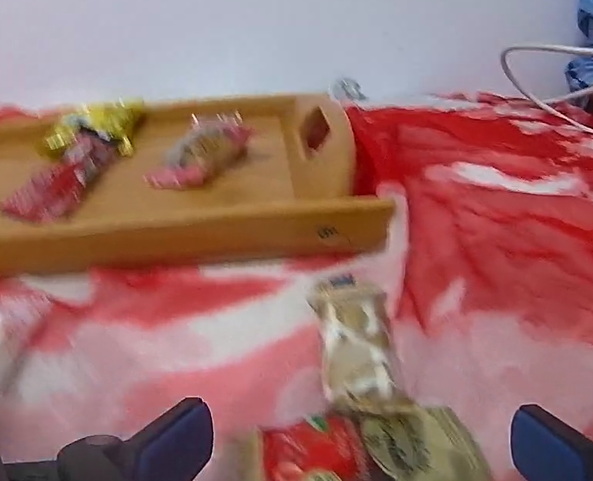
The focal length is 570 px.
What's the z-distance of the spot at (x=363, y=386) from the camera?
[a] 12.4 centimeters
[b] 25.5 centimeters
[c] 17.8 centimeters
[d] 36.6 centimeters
c
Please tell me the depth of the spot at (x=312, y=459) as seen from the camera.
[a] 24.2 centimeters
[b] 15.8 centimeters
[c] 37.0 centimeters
b
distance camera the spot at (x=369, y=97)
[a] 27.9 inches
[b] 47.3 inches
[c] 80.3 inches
a
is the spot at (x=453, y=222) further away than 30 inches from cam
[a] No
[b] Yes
a
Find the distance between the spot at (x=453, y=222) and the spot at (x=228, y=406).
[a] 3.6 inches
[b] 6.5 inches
b
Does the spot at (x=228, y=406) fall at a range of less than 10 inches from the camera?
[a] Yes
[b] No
a
